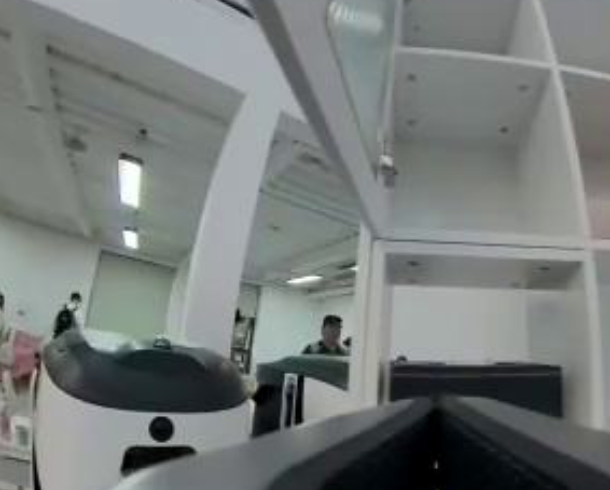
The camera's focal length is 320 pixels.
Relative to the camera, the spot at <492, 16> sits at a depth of 0.590 m.
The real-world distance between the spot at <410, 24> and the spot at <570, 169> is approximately 0.597 m.
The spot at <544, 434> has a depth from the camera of 0.060 m.
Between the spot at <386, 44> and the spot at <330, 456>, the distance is 0.458 m.
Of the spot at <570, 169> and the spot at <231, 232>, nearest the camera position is the spot at <570, 169>.
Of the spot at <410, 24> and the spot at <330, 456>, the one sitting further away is the spot at <410, 24>.
